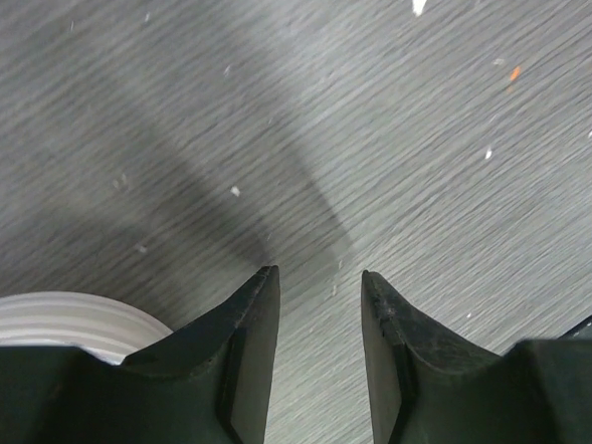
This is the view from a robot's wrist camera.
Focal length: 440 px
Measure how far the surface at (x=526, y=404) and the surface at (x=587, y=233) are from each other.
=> 7.8 inches
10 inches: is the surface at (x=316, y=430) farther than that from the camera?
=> nope
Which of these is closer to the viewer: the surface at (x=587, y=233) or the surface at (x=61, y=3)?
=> the surface at (x=61, y=3)
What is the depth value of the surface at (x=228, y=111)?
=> 5.1 inches
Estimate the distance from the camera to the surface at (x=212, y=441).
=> 2.6 inches
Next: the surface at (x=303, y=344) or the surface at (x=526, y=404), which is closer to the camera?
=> the surface at (x=526, y=404)
